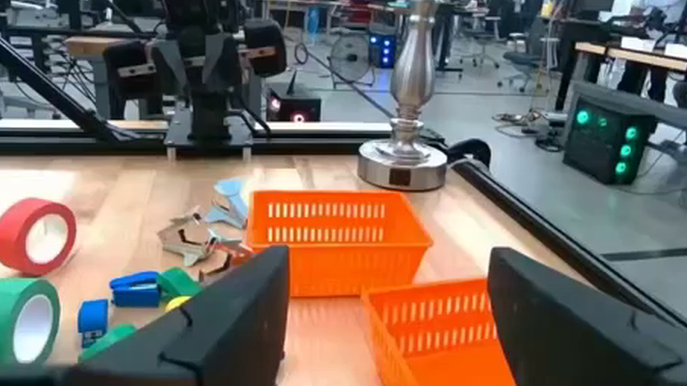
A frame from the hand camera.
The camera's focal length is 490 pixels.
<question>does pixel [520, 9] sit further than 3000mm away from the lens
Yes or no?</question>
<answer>Yes.</answer>
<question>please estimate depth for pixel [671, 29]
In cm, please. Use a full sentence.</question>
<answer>The z-distance from the camera to pixel [671, 29] is 301.0cm.</answer>
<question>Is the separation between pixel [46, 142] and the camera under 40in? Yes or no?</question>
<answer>Yes.</answer>
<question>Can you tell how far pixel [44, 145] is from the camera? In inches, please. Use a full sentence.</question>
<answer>Pixel [44, 145] lies at roughly 26.9in from the camera.</answer>
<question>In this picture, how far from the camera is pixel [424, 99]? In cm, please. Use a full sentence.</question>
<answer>Measured from the camera, pixel [424, 99] is 66.2cm away.</answer>
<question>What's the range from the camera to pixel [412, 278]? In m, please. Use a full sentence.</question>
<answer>The z-distance from the camera to pixel [412, 278] is 0.423m.</answer>
